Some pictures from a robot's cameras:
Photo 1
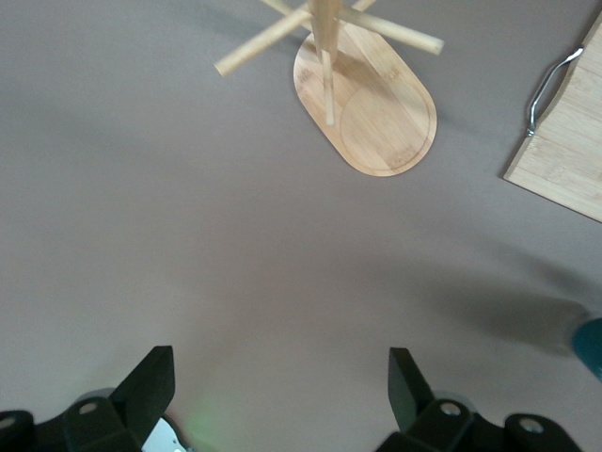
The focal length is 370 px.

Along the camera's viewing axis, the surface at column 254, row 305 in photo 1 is 23.3 inches out.
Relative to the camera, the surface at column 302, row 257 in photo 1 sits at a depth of 22.2 inches.
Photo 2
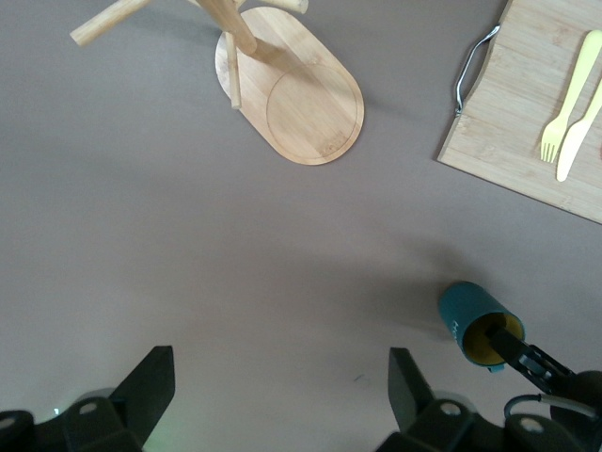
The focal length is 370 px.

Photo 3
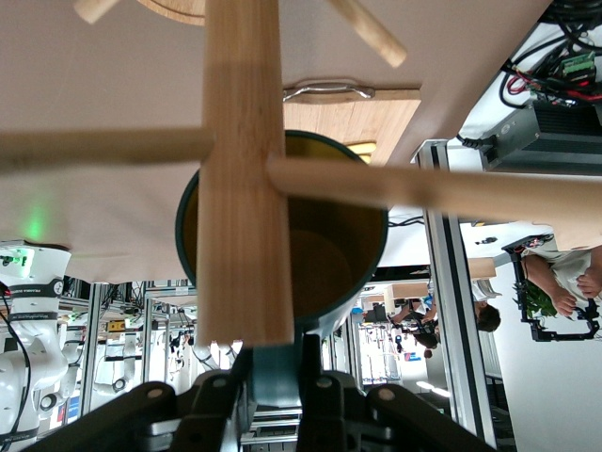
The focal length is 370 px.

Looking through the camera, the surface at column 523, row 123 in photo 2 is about 18.6 inches away.
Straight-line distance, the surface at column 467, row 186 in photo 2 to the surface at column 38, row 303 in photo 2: 26.8 inches.
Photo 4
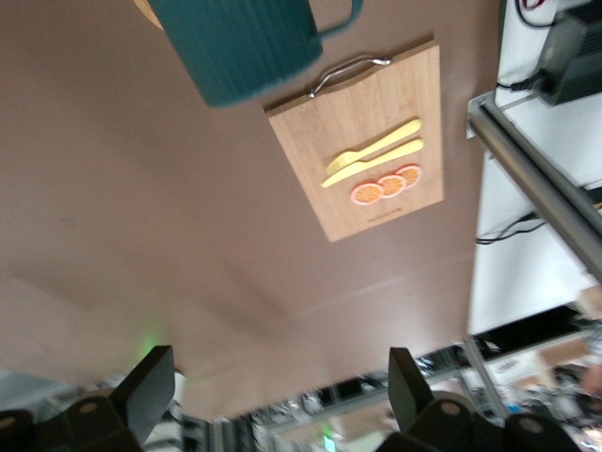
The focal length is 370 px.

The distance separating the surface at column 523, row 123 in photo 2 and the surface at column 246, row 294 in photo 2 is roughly 17.8 inches.
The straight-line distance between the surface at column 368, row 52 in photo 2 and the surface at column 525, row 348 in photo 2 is 15.9 inches.
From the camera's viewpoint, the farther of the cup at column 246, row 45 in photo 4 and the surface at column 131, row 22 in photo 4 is the surface at column 131, row 22 in photo 4.
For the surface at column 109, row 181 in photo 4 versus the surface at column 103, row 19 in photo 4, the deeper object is the surface at column 109, row 181 in photo 4.
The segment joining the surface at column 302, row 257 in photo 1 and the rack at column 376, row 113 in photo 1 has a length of 9.2 inches.
